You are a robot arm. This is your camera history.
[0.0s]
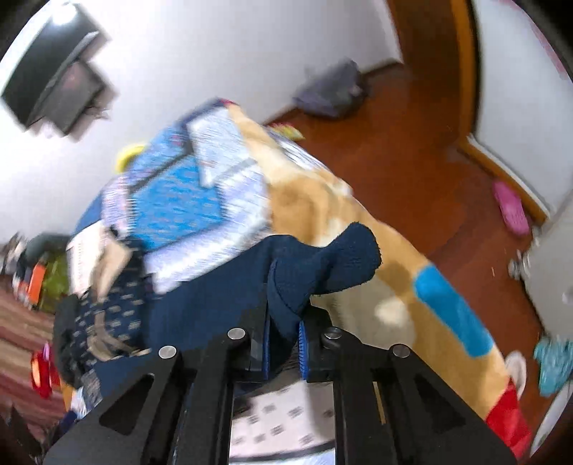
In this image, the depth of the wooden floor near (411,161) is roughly 83.1 centimetres.
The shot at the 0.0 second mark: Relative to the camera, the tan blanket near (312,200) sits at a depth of 26.3 centimetres.
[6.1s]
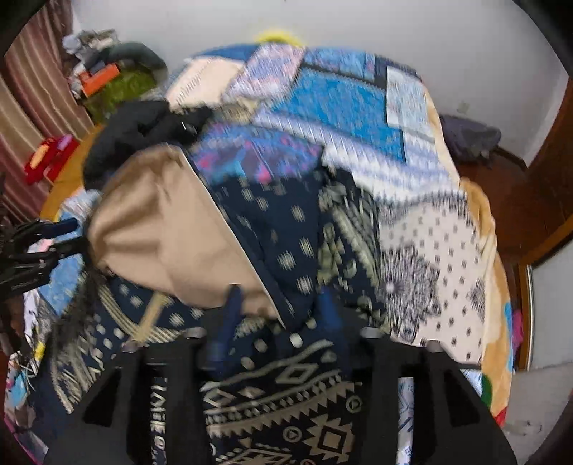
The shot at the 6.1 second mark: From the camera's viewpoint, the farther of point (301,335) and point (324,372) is point (301,335).
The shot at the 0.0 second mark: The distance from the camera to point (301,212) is 25.8 centimetres.
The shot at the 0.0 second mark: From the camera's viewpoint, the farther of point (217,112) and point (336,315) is point (217,112).
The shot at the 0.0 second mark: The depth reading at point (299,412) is 11.8 centimetres.
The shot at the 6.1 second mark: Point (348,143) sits 31.4 centimetres from the camera.
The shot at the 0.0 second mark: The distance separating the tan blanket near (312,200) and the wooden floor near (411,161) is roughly 85.5 centimetres.
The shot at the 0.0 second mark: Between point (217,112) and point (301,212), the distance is 47.8 centimetres.
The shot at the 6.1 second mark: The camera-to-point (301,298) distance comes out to 15.4 centimetres.
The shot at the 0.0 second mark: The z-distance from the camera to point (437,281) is 17.1 centimetres.
